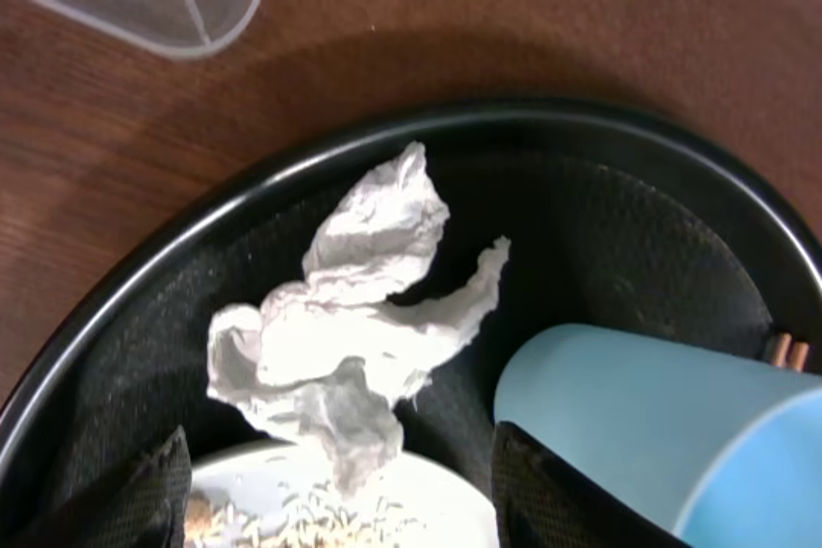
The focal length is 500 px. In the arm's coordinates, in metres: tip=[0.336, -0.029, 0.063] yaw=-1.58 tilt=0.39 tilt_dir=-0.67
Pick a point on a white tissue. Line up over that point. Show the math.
White tissue: at (317, 358)
Spot straight below the gripper: (296, 359)
Offset right in the image ≈ 0.007 m
Offset up in the image ≈ 0.000 m
Image right, in the arm's axes = (cos(yaw), sin(yaw)) = (cos(-1.58), sin(-1.58)) = (-0.009, -1.000)
Image up, in the arm's axes = (-sin(yaw), cos(yaw)) = (1.000, -0.009)
Move = offset right × image right + offset up × image up = 0.007 × (-0.009, -1.000) + 0.000 × (1.000, -0.009) = (0.000, -0.007) m
Goal = tip + move = (0.336, -0.029) + (0.000, -0.007) = (0.336, -0.036) m
Length of the move = √(0.000² + (-0.007)²) = 0.007 m
Already lined up (within 0.02 m)? 0.007 < 0.02, so yes
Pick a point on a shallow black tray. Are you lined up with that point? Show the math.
Shallow black tray: at (665, 250)
Spot straight below the gripper: (296, 359)
Offset right in the image ≈ 0.153 m
Offset up in the image ≈ 0.028 m
Image right, in the arm's axes = (cos(yaw), sin(yaw)) = (cos(-1.58), sin(-1.58)) = (-0.009, -1.000)
Image up, in the arm's axes = (-sin(yaw), cos(yaw)) = (1.000, -0.009)
Move = offset right × image right + offset up × image up = 0.153 × (-0.009, -1.000) + 0.028 × (1.000, -0.009) = (0.027, -0.153) m
Goal = tip + move = (0.336, -0.029) + (0.027, -0.153) = (0.363, -0.182) m
Length of the move = √(0.027² + (-0.153)²) = 0.155 m
Lined up (within 0.02 m)? 0.155 ≥ 0.02, so no
